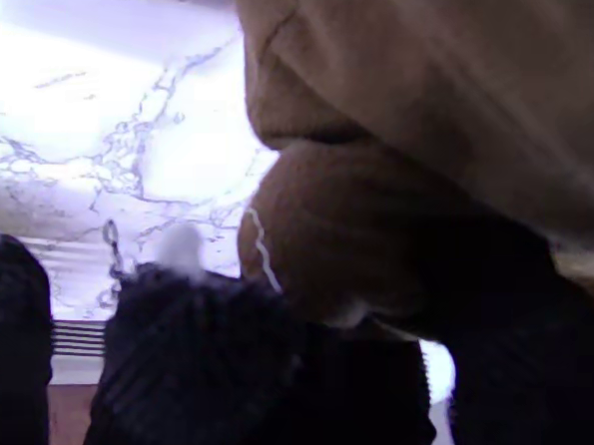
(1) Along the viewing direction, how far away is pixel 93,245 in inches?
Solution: 12.0
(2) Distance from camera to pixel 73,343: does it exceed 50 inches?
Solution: no
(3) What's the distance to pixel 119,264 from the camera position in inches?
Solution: 13.7
